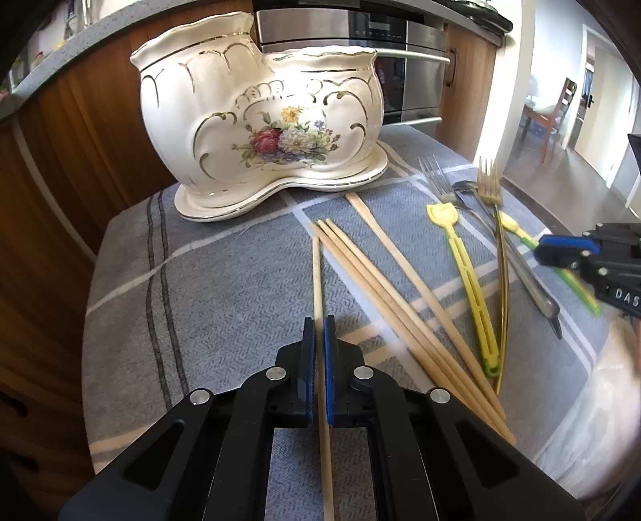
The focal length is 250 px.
Operator: Estimate the camera's range to the spot at pixel (x=516, y=357).
Robot: 10.6 cm.
Operator: What's the z-distance of the white floral ceramic holder at (x=261, y=120) from the camera?
Robot: 12.8 cm.
Operator: Next, the distance between the single wooden chopstick at (x=317, y=273) and the white floral ceramic holder at (x=261, y=120).
Robot: 10.2 cm.
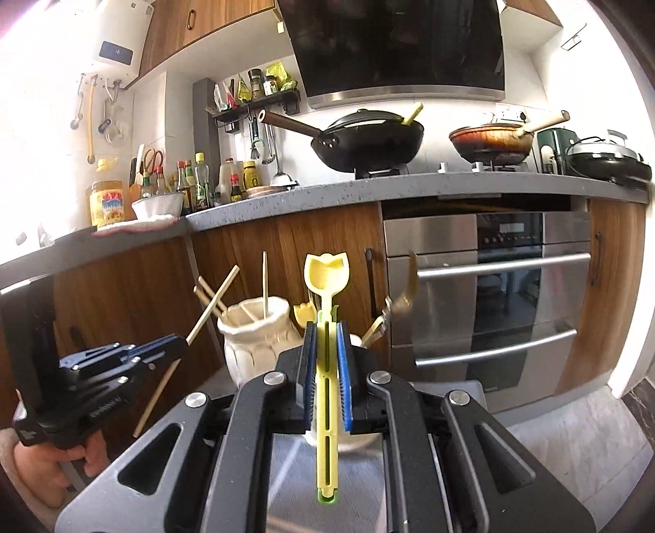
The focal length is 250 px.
Operator: Estimate the camera's range to the countertop at (x=369, y=191).
Robot: 45.0 cm.
Operator: What's the z-distance of the spot at pixel (x=321, y=406) from the camera?
Robot: 10.0 cm.
Operator: Next, the distance between the spot at pixel (x=108, y=255) and the countertop at (x=369, y=191).
Robot: 51.6 cm.
